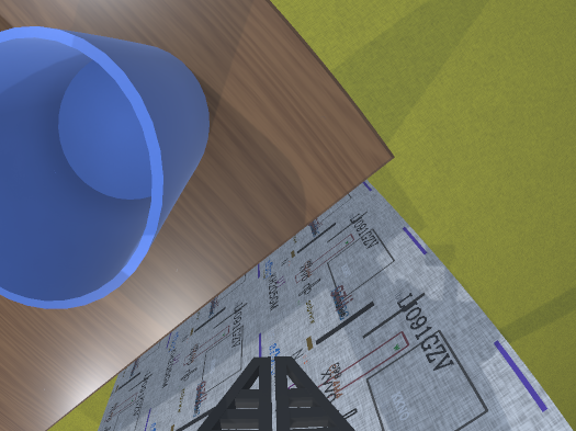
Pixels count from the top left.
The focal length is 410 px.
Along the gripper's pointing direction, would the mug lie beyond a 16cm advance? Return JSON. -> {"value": false}
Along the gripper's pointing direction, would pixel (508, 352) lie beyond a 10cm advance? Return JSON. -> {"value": true}
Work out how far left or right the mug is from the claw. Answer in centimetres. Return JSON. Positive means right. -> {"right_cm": -10.7}
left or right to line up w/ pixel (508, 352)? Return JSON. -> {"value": "right"}
